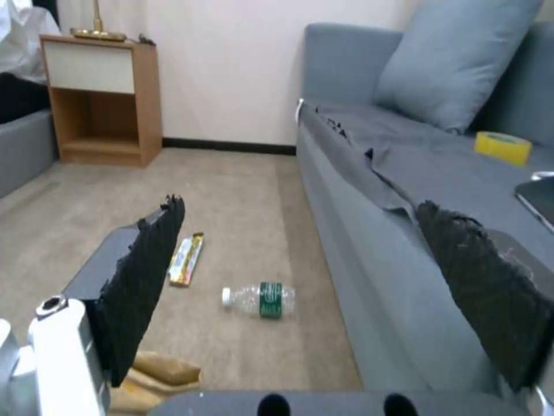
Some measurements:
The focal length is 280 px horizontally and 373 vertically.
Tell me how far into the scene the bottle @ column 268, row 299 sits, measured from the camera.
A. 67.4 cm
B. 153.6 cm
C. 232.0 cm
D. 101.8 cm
A

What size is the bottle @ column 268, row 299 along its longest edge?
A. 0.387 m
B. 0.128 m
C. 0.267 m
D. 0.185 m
D

